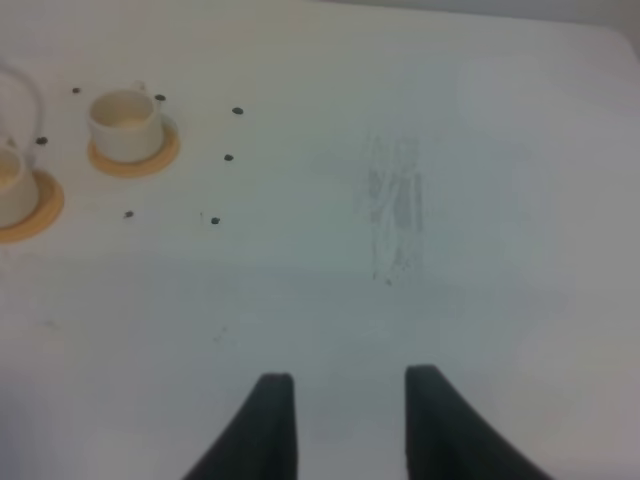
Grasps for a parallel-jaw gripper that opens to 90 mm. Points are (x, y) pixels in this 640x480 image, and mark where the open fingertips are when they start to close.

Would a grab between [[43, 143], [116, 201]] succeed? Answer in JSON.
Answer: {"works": false, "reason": "misses"}

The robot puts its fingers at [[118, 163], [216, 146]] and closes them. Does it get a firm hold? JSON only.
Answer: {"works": false, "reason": "finger_hits_object"}

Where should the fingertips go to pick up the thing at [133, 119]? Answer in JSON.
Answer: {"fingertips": [[79, 148], [178, 129]]}

